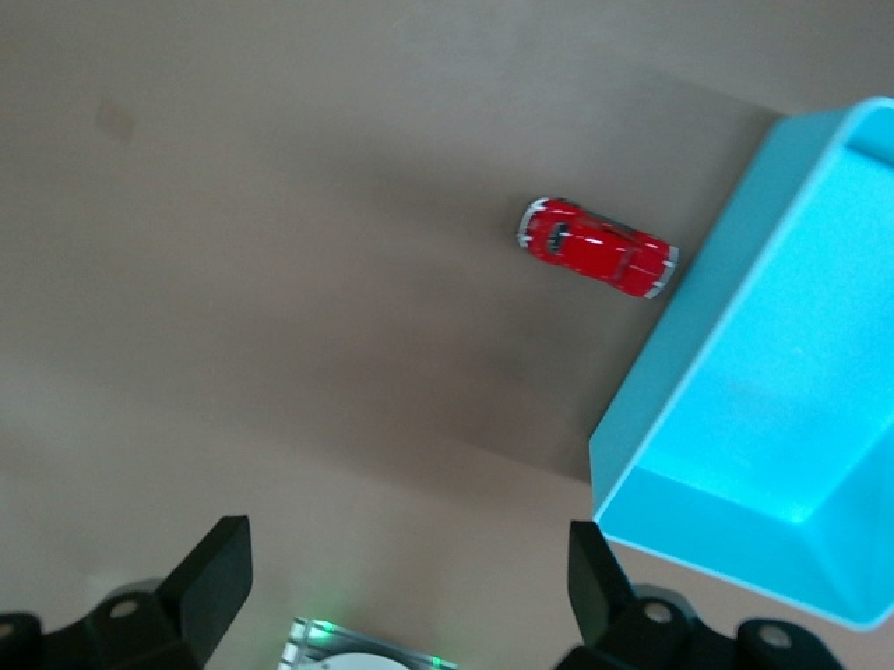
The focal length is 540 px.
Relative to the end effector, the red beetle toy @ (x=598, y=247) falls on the right.
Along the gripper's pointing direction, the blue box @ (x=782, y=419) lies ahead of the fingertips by 11 inches.
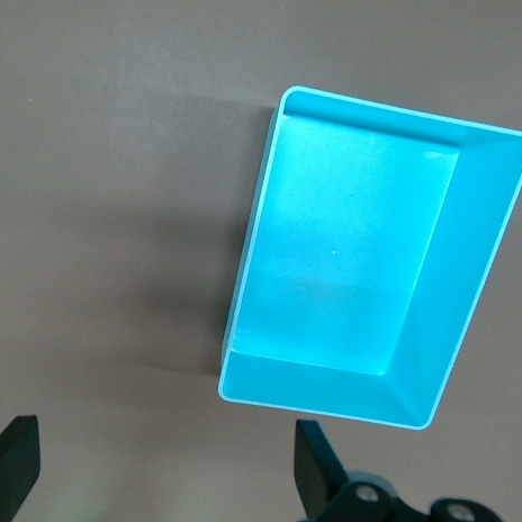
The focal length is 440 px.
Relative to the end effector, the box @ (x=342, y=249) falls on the right.
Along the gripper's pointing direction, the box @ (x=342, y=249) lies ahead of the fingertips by 14 inches.
